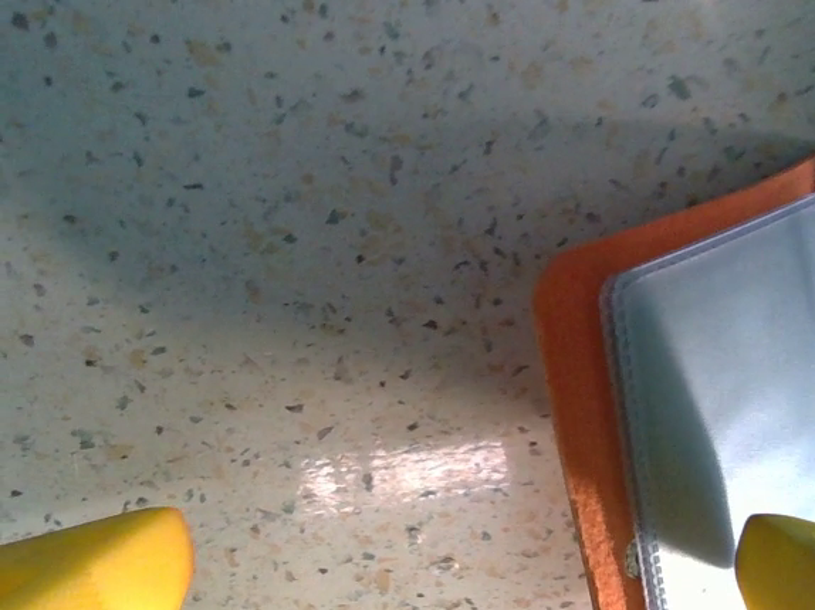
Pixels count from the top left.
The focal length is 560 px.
Measured sideways from the fingers, the position of the orange-red folding wallet at x=577, y=426 is 18mm to the right.
Aligning the fingers with the orange-red folding wallet at x=577, y=426, as seen in the wrist camera, takes a vertical move of 22mm up.
